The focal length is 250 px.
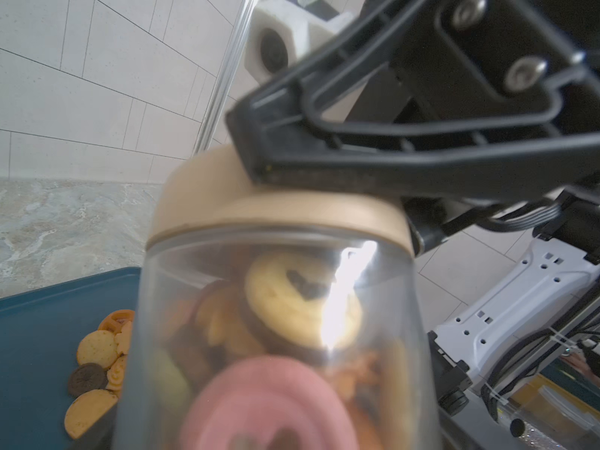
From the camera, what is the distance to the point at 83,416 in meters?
0.20

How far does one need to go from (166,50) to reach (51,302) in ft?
1.81

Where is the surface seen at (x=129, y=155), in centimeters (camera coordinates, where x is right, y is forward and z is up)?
(-43.5, 60.3, 16.5)

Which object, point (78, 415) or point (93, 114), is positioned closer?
point (78, 415)

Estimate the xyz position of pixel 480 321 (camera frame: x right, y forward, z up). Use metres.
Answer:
(0.243, 0.362, -0.124)

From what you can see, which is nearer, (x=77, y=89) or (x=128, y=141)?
(x=77, y=89)

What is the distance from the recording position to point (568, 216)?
1.179ft

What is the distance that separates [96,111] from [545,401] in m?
1.17

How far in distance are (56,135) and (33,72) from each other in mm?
104

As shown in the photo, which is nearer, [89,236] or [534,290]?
[534,290]

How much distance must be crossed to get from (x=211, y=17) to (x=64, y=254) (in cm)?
61.0

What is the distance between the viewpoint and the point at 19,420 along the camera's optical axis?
17.7 cm

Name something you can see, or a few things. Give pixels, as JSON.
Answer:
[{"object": "jar", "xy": [158, 296]}, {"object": "plain beige lid", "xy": [204, 207]}]

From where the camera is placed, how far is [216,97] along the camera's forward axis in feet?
2.44

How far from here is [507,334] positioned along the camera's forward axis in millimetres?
359

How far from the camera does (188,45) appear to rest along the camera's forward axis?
605 mm

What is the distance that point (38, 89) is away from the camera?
16.03 inches

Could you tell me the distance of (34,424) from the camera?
0.593ft
